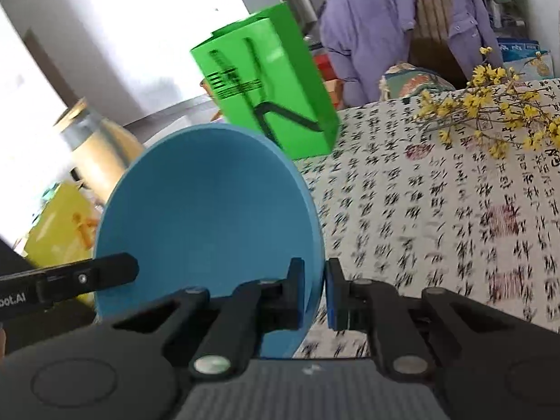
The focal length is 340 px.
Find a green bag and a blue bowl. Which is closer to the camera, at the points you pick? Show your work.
Green bag: pixel (257, 66), depth ≈ 51.7 cm
Blue bowl: pixel (215, 210), depth ≈ 18.5 cm
Comparison: 18.5 < 51.7
Answer: blue bowl
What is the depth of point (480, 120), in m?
0.52
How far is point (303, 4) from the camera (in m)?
3.69
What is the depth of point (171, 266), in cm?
18.8
